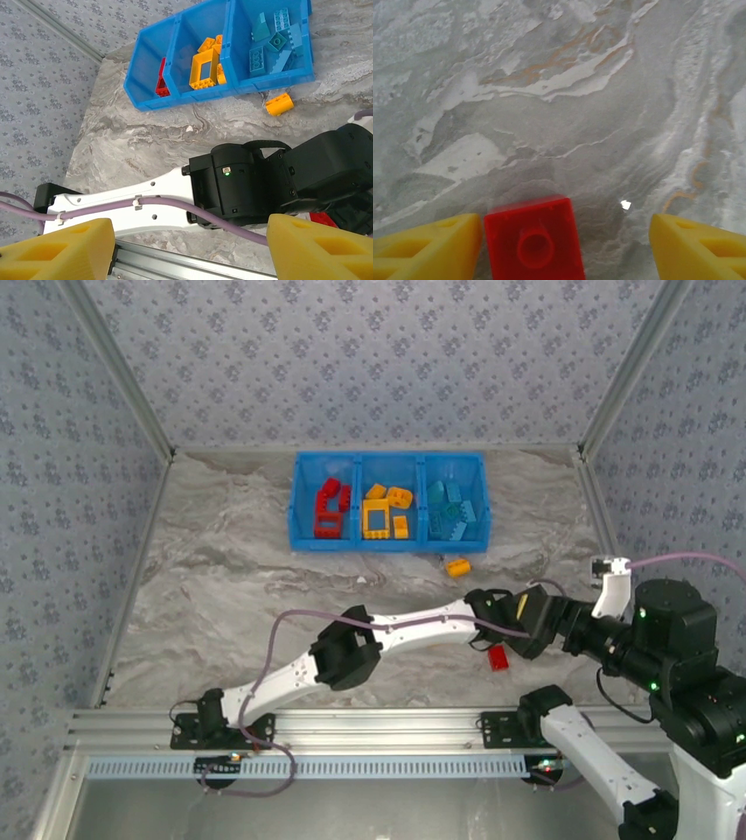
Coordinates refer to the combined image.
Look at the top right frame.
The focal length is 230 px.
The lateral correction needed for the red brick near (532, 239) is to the left.
